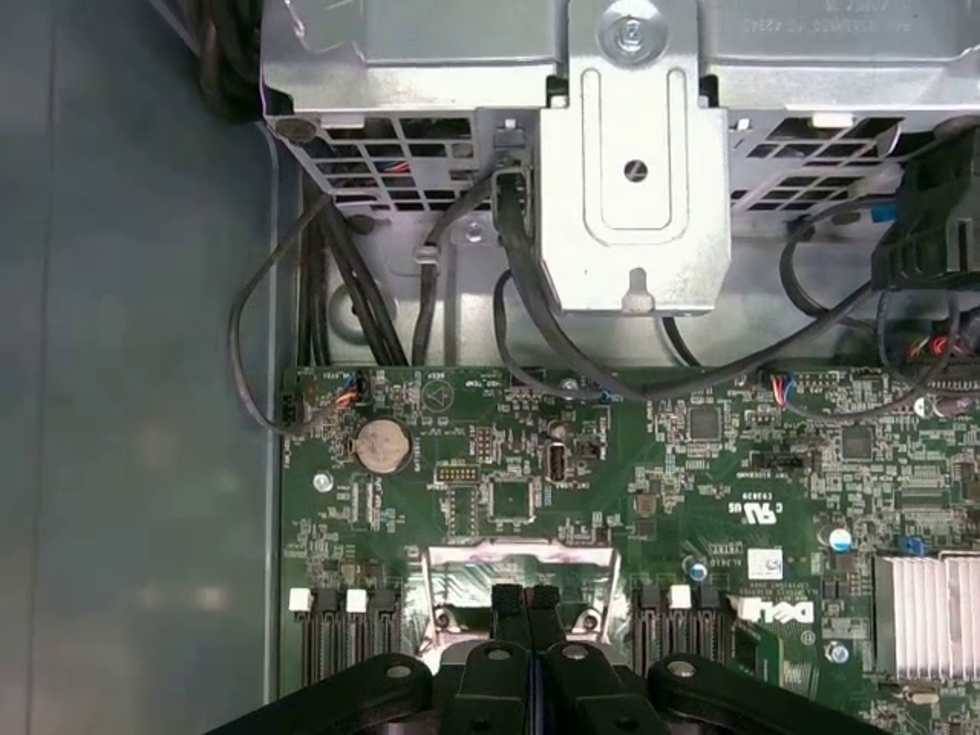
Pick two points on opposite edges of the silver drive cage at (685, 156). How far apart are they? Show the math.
True size ≈ 18.9 cm
Endpoints: (297, 156), (907, 156)
Apparent size = 907 - 297 = 610 px
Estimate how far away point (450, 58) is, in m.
0.157
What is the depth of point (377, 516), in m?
0.232
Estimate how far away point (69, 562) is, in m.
0.113
